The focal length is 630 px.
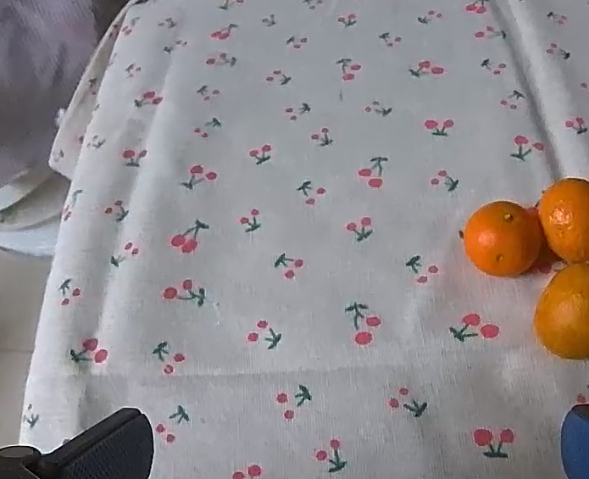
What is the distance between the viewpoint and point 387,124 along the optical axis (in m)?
0.307

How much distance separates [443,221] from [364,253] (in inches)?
1.46

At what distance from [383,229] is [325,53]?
131mm

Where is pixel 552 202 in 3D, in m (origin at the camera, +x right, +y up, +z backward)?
(0.099, 0.015, -0.231)

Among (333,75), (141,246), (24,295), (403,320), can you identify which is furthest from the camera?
(24,295)

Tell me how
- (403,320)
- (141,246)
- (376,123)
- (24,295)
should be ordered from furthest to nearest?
1. (24,295)
2. (376,123)
3. (141,246)
4. (403,320)

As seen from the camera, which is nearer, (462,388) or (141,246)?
(462,388)

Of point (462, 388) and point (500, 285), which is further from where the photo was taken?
point (500, 285)

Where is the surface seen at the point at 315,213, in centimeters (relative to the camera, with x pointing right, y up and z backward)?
(0.9, 1.2, -28.1)

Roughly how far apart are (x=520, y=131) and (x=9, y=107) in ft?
1.626

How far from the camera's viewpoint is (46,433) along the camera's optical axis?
0.233m

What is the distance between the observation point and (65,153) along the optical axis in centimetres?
46.7

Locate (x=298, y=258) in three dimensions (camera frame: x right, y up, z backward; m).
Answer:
(0.002, -0.008, -0.268)

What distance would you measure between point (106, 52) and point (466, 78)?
26.3 cm

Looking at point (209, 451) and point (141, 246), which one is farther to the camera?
point (141, 246)

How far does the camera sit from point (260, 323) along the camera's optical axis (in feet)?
0.825

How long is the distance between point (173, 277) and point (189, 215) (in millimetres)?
34

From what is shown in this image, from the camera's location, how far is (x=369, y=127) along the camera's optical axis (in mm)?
307

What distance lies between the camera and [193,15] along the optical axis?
396 millimetres

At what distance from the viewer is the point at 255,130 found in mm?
319

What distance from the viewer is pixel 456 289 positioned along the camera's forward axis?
0.243 metres

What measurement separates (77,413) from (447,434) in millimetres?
144

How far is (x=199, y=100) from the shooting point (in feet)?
1.114
